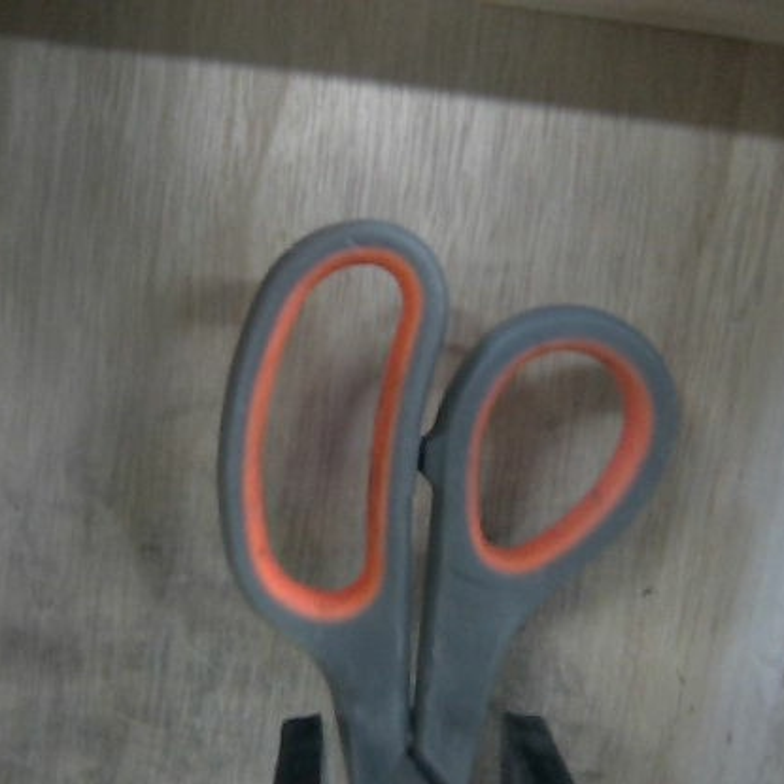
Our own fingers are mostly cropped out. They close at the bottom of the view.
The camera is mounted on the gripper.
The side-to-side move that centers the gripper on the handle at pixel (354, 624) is 0.4 inches to the left.
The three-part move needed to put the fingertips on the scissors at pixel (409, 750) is 0.0 inches to the left, 0.1 inches up and 0.2 inches forward.
